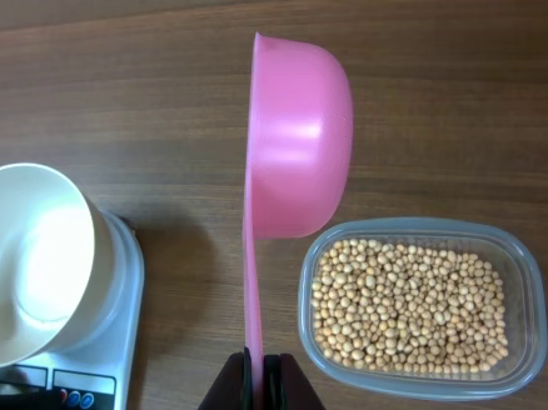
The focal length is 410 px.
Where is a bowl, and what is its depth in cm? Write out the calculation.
Position in the image: (461, 236)
Endpoints: (299, 309), (544, 309)
Size in the image = 544 - 299 = 245 px
Actual size ≈ 15.9 cm
Distance = focal length * actual size / size in the image = 410 * 15.9 / 245 = 26.6 cm
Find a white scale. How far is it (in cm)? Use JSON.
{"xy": [85, 370], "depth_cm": 36.8}
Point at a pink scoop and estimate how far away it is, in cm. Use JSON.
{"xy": [299, 116], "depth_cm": 11.5}
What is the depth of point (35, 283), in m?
0.385
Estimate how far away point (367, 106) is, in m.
0.405
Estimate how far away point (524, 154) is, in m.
0.359
